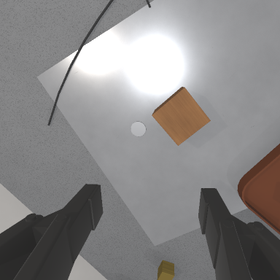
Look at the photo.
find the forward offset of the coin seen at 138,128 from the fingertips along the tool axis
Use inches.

Estimated 7.4in.

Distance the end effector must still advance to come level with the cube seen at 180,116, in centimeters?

The cube seen at 180,116 is 13.4cm ahead.

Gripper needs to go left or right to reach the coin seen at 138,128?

Looks like left.

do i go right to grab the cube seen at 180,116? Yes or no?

Yes.

